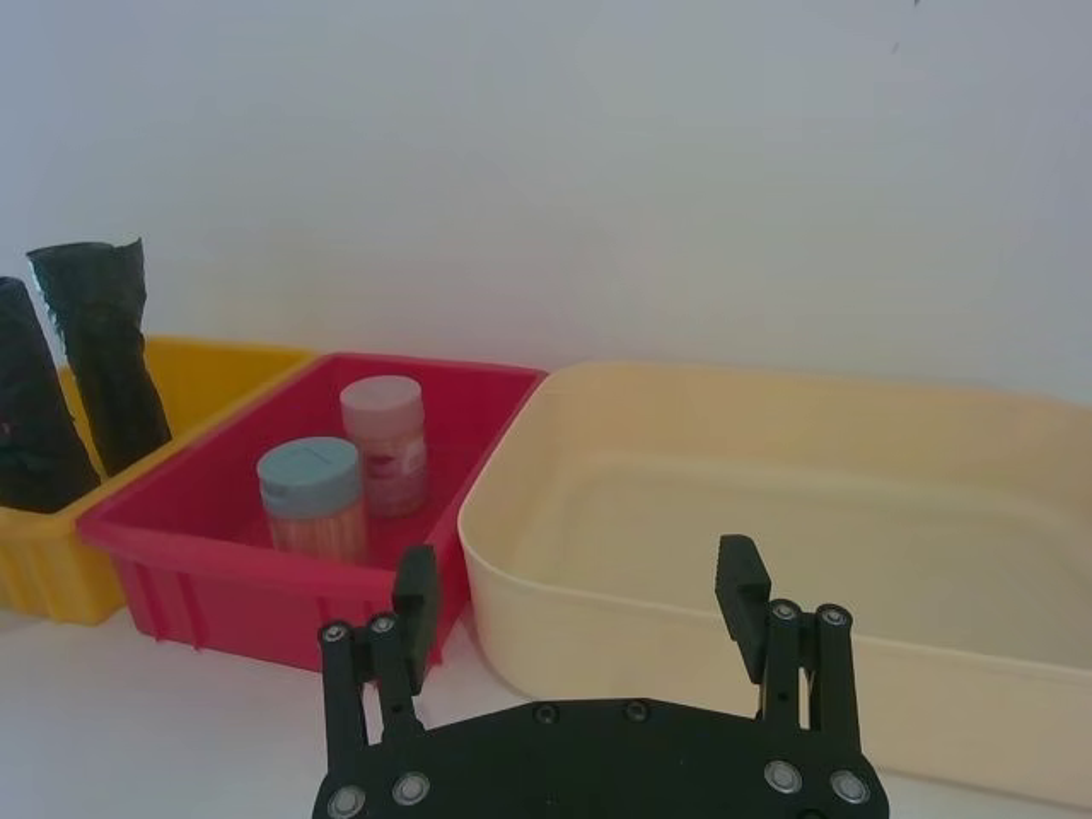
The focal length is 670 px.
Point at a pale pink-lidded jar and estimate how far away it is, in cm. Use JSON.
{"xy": [381, 408], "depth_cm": 35.9}
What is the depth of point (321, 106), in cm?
46.9
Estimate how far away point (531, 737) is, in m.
0.108
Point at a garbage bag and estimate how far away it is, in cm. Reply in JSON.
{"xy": [89, 280], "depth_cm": 37.4}
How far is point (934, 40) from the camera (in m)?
0.345
